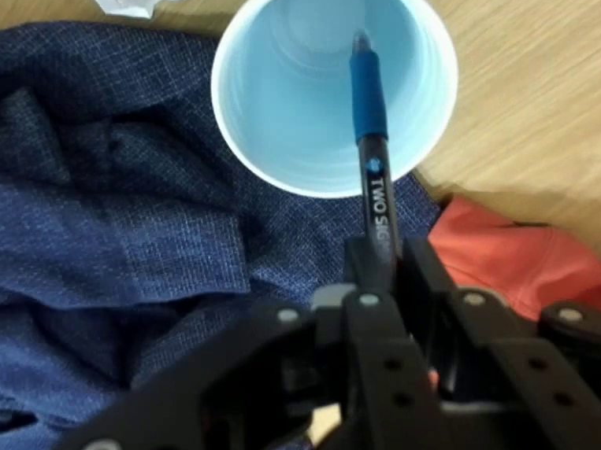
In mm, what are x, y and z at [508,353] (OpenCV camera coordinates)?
(36, 22, 102)

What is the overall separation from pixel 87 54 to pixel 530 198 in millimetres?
306

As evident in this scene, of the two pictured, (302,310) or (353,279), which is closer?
(302,310)

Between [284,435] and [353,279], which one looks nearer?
[284,435]

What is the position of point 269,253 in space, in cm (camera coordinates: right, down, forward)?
(-2.2, 2.0, 40.8)

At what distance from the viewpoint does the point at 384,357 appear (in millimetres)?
100

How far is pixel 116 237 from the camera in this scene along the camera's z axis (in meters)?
0.354

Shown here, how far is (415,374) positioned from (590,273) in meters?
0.360

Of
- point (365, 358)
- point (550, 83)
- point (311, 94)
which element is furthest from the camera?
point (550, 83)

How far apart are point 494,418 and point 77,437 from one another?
0.065m

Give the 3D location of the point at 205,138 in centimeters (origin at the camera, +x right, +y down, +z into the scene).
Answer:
(-6.3, -5.8, 37.9)

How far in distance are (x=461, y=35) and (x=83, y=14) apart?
0.725 feet

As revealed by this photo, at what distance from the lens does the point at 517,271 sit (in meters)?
0.403

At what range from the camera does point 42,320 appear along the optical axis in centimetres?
39.3

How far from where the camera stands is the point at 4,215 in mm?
315

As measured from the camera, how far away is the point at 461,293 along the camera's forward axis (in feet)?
0.431

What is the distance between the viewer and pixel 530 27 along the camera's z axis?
1.113 feet

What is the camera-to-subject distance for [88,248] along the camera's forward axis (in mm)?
354

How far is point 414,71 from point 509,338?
7.01 inches

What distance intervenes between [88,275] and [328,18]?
8.61 inches

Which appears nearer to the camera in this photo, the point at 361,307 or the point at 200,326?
the point at 361,307

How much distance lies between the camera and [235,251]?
39.1 cm

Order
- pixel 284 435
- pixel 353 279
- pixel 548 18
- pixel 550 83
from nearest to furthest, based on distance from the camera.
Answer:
pixel 284 435
pixel 353 279
pixel 548 18
pixel 550 83
